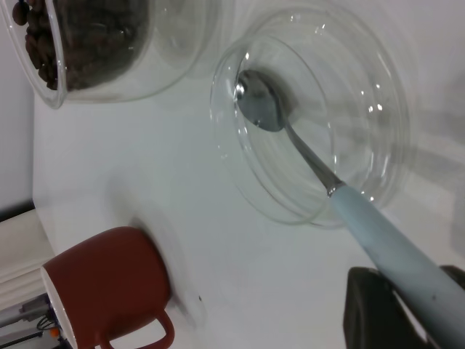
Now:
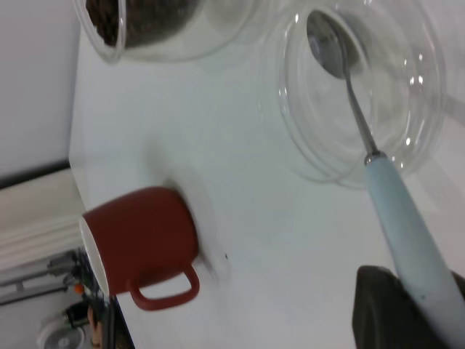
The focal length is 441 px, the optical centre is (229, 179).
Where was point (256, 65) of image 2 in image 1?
[213, 100]
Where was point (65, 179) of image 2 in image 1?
[31, 221]
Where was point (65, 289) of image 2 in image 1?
[40, 334]
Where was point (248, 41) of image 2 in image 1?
[203, 75]
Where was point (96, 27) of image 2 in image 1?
[38, 71]
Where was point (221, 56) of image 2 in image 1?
[177, 91]
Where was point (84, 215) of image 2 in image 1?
[45, 265]
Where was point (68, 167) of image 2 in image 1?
[33, 209]
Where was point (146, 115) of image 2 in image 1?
[107, 153]
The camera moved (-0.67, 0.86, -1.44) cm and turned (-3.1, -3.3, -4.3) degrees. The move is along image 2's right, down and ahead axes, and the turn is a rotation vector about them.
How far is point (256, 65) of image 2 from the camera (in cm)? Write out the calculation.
Same point in image 1: (213, 100)
Lens distortion: small
Without the rotation = (213, 100) rotated by (3.1, 3.3, 4.3) degrees = (245, 75)
Shift in x = 245 - 256 = -11 px
Pixels from centre = 245 - 229 = 16 px
Depth = (focal length · move right - pixels from centre · move ahead) / shift = (441 · (-0.67) - 16 · (-1.44)) / (-11) = (-295.47 - (-23.04)) / (-11) = -272.43 / (-11) = 24.8 cm
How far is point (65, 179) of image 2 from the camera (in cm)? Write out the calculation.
Same point in image 1: (31, 221)
Lens distortion: small
Without the rotation = (31, 221) rotated by (3.1, 3.3, 4.3) degrees = (60, 183)
Shift in x = 60 - 65 = -5 px, too small to triangulate
Estimated depth ≈ 99.9 cm
